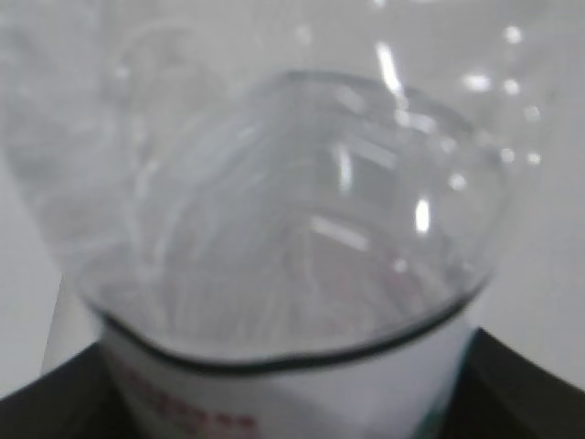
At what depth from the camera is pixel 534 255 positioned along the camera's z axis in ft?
1.13

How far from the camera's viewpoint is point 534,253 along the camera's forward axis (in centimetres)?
34.4

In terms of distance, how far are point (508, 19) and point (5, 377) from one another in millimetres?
542

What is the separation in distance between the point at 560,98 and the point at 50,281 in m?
0.48

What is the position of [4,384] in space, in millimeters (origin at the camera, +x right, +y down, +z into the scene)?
(-245, 153, 380)

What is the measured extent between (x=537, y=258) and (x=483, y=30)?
213 millimetres

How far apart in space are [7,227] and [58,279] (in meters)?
0.09

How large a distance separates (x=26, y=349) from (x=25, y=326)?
0.93 inches

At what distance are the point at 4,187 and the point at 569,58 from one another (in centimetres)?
47.3

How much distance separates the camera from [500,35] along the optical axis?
41.4 cm

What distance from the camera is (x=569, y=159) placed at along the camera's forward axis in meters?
0.35

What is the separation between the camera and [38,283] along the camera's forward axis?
410mm

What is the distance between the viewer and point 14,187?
37.1 centimetres

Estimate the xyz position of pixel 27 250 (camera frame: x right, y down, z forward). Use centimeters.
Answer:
(-23.2, 4.1, 39.3)

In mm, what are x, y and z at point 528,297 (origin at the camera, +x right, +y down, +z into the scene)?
(175, 71, 338)

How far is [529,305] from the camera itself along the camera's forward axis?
0.34 m

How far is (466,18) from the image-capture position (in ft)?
1.37

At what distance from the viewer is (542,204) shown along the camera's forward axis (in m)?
0.35
